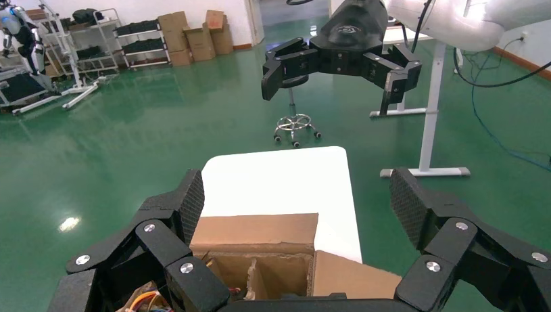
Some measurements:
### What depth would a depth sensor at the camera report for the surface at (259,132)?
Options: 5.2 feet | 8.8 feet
8.8 feet

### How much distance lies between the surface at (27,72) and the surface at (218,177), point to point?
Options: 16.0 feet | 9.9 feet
16.0 feet

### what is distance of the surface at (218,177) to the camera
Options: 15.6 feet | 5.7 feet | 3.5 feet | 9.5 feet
3.5 feet

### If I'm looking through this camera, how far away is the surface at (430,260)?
0.3 feet

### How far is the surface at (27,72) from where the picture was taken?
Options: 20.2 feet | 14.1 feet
14.1 feet

